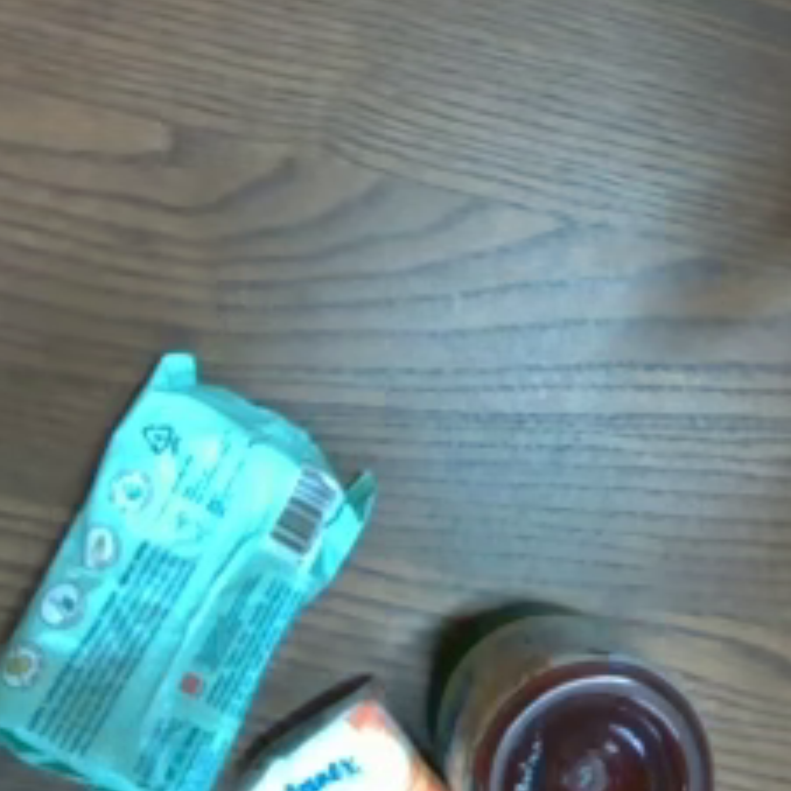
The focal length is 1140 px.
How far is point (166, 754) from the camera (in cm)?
31.9
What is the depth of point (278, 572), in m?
0.333
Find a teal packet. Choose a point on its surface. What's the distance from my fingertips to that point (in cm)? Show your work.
Where the fingertips would meet: pixel (489, 755), depth ~ 9.5 cm
Teal packet: pixel (222, 519), depth ~ 33.5 cm
Ahead = object depth - fingertip depth = 33.5 - 9.5 = 24.0 cm
Right of the fingertips ~ -8.1 cm
Down from the fingertips ~ 1.5 cm
Distance = sqrt(ahead**2 + right**2 + down**2) = sqrt(24.0**2 + (-8.1)**2 + 1.5**2) = 25.4 cm
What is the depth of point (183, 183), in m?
0.356
